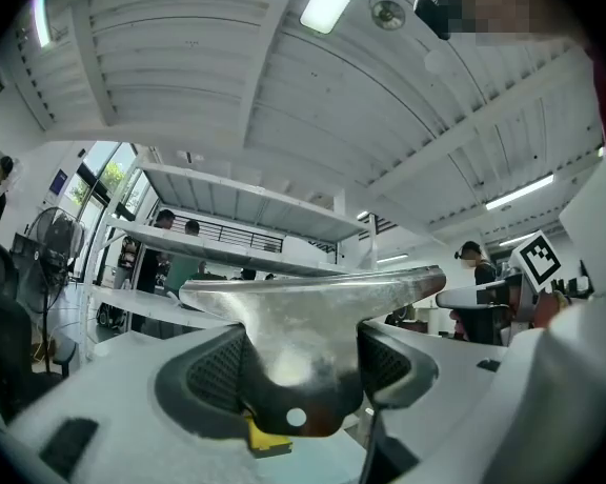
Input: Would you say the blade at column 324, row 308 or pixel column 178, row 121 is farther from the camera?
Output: Pixel column 178, row 121
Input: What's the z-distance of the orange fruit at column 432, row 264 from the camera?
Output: There isn't an orange fruit in this view.
